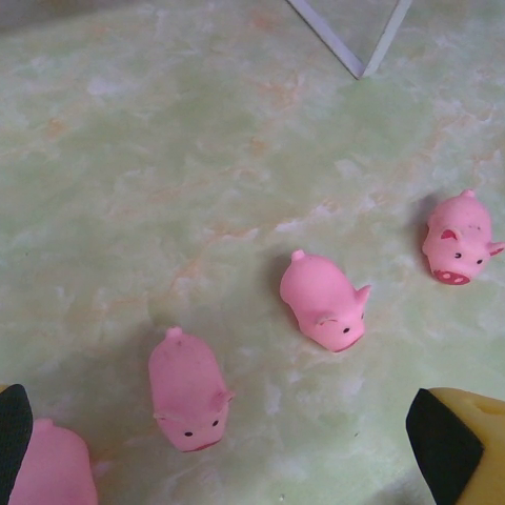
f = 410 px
> Is the corner pig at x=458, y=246 more or less of a hazard to an arm working on the left side of the view than to one on the right?
less
> A vertical partition drawn in the image halfway between the corner pig and the toy splits the picture in two. Which part holds the toy: left or right?
left
> Measuring the toy's sideways offset from the gripper along the camera's right-to-left axis, is it negative or positive?
negative
